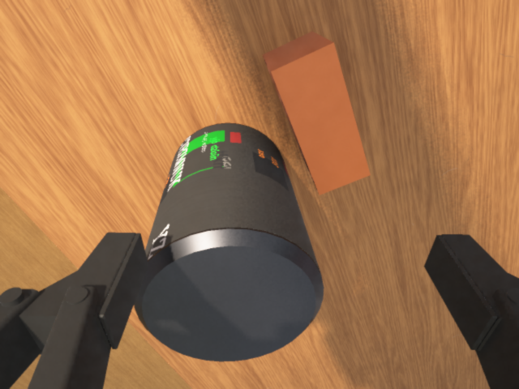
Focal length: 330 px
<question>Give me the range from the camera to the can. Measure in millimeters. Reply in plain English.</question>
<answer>The z-distance from the camera to the can is 111mm.</answer>
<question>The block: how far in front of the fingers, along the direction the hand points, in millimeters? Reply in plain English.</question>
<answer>Looking down the gripper's axis, the fingertips are behind the block by 77mm.</answer>
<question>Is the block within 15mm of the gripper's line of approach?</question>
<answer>Nope.</answer>
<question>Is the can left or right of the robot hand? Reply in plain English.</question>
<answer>To grasp the can, the jaws have to slide left.</answer>
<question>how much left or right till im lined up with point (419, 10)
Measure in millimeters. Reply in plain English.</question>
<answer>The left-right offset of point (419, 10) with respect to the end effector is 77mm right.</answer>
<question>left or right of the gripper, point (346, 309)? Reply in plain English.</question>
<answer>With respect to the fingers, point (346, 309) is located on the right.</answer>
